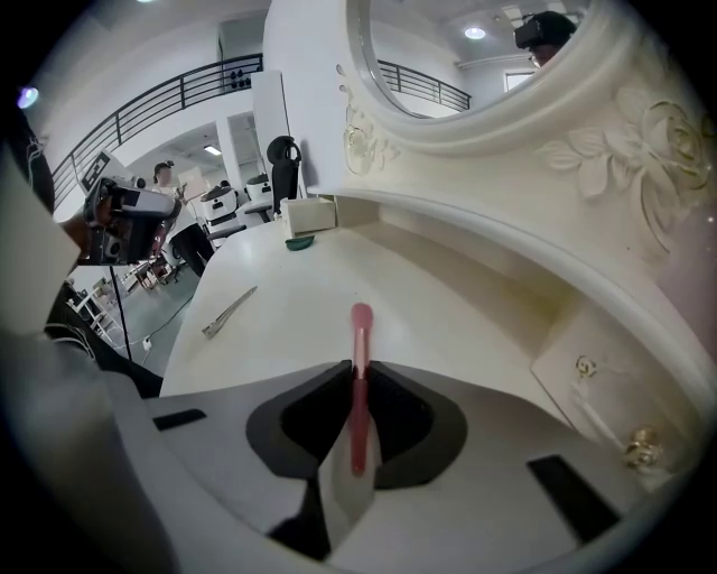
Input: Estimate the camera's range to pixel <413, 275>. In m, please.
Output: 0.200 meters
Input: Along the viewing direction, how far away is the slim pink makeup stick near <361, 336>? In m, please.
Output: 0.124 meters
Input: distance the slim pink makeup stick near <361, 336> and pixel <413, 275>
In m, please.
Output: 0.111 meters
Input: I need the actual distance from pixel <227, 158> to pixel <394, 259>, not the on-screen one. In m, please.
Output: 3.837 meters
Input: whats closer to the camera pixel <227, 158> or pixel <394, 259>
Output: pixel <394, 259>
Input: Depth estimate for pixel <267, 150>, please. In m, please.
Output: 0.704 meters
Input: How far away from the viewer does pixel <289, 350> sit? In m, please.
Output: 0.128 meters
